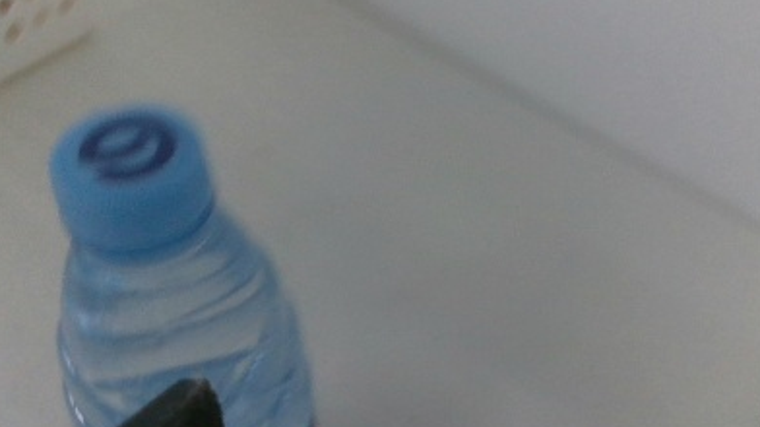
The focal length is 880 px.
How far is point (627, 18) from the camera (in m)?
0.39
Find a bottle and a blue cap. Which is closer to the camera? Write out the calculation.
Bottle: pixel (187, 338), depth ≈ 22.3 cm
Blue cap: pixel (130, 183), depth ≈ 19.5 cm
Comparison: 19.5 < 22.3
Closer to the camera: blue cap
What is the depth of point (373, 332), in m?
0.37
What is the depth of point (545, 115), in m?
0.46
